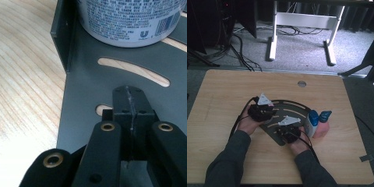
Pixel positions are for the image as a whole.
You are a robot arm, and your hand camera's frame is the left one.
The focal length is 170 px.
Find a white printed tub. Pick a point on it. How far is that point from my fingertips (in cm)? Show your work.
Where the fingertips would meet: pixel (122, 102), depth: about 11.2 cm
White printed tub: pixel (131, 23), depth: about 11.4 cm
Forward = object depth - fingertip depth = 11.4 - 11.2 = 0.2 cm
Right of the fingertips: about 0.6 cm
Down from the fingertips: about -5.4 cm
Total distance = sqrt(forward^2 + right^2 + down^2) = sqrt(0.2^2 + 0.6^2 + (-5.4)^2) = 5.4 cm
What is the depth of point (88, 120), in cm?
9.4
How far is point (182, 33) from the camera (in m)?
0.146
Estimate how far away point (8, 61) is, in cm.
13.5
